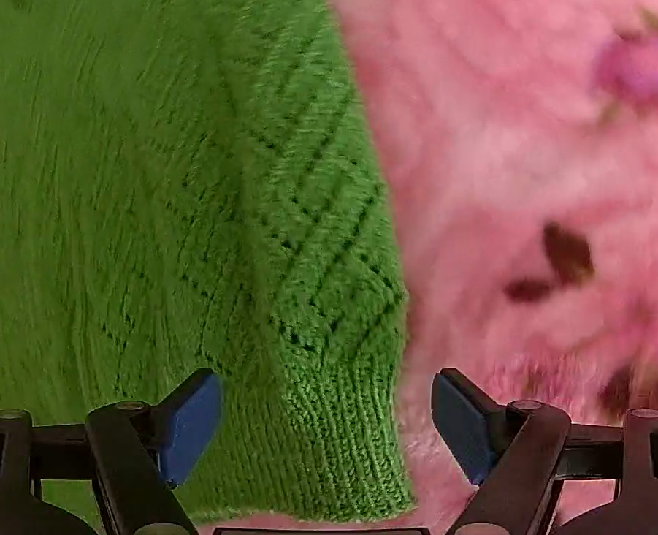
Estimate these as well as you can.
Measured from the camera, the surface at (639, 158) is 0.142 m away.
From the lens, the surface at (373, 295) is about 0.168 m away.
In camera coordinates, the surface at (538, 37) has a depth of 0.160 m.
The surface at (339, 172) sits deeper in the scene than the surface at (174, 521), by 0.108 m.
A string stretched from the surface at (373, 295) to the surface at (639, 158) would measure 0.092 m.
